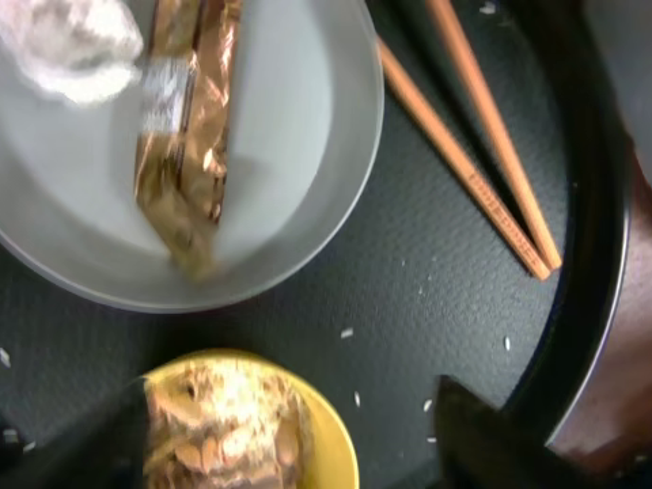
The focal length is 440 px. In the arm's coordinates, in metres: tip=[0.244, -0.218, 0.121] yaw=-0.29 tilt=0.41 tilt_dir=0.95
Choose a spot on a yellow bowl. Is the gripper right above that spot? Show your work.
Yellow bowl: pixel (332, 467)
Where the gripper would land: (257, 294)
Gap right in the picture: about 0.033 m
Gap up in the picture: about -0.076 m
Picture right, in the arm's axes = (cos(yaw), sin(yaw)) = (cos(-0.29), sin(-0.29)) = (0.958, -0.286)
Picture up, in the arm's axes = (-sin(yaw), cos(yaw)) = (0.286, 0.958)
Move = gap right * picture right + gap up * picture up = 0.033 * (0.958, -0.286) + (-0.076) * (0.286, 0.958) = (0.010, -0.082) m
Goal = tip + move = (0.244, -0.218) + (0.010, -0.082) = (0.254, -0.300) m
Distance to move = sqrt(0.010^2 + (-0.082)^2) = 0.083 m
Lined up (within 0.02 m)? 0.083 >= 0.02, so no
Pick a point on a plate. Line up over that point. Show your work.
Plate: pixel (40, 154)
Where the gripper would land: (257, 294)
Gap right in the picture: about -0.099 m
Gap up in the picture: about 0.065 m
Picture right, in the arm's axes = (cos(yaw), sin(yaw)) = (cos(-0.29), sin(-0.29)) = (0.958, -0.286)
Picture up, in the arm's axes = (-sin(yaw), cos(yaw)) = (0.286, 0.958)
Move = gap right * picture right + gap up * picture up = -0.099 * (0.958, -0.286) + 0.065 * (0.286, 0.958) = (-0.076, 0.091) m
Goal = tip + move = (0.244, -0.218) + (-0.076, 0.091) = (0.168, -0.127) m
Distance to move = sqrt((-0.076)^2 + 0.091^2) = 0.119 m
Already lined up (within 0.02 m)? 0.119 >= 0.02, so no
